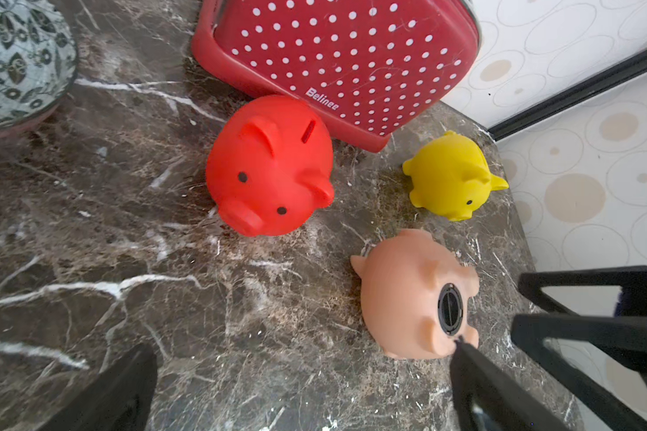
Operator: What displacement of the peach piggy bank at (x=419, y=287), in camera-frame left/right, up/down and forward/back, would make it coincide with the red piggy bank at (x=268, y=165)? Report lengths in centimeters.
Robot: 13.1cm left, 9.9cm up, 6.2cm back
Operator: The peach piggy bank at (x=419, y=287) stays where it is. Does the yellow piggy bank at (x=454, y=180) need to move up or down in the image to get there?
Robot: down
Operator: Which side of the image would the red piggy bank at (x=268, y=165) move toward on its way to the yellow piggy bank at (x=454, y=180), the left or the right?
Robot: right
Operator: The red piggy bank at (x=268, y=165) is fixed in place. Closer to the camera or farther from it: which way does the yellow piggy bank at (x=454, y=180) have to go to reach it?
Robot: closer
